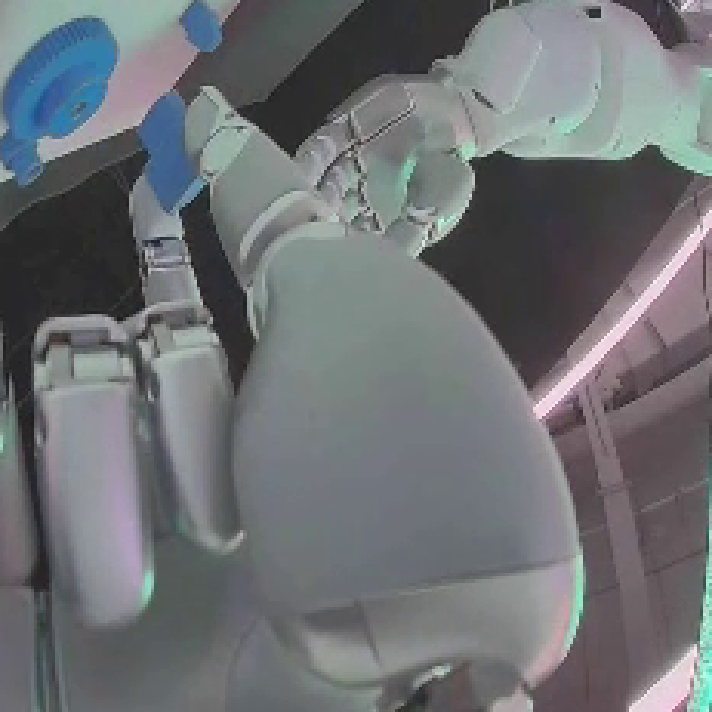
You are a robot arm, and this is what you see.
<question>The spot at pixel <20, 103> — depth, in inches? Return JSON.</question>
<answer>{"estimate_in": 5}</answer>
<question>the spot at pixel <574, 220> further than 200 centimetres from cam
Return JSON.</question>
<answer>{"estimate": false}</answer>
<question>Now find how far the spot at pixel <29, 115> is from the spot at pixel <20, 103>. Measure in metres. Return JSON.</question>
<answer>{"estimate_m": 0.01}</answer>
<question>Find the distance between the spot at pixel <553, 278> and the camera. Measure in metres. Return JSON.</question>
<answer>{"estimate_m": 1.22}</answer>
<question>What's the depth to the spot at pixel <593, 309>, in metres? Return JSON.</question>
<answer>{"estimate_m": 1.30}</answer>
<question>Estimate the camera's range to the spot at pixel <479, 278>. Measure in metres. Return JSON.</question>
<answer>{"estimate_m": 1.16}</answer>
